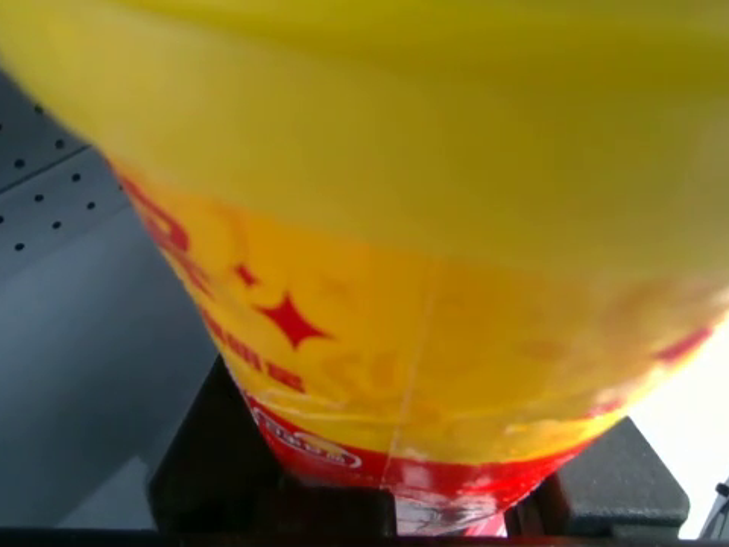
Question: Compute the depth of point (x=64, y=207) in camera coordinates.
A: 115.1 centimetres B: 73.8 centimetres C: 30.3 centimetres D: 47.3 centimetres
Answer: C

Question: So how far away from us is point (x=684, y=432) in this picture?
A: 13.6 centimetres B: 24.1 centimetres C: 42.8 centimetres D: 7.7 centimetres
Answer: C

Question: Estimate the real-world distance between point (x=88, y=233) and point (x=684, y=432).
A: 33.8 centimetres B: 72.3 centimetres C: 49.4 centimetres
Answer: C

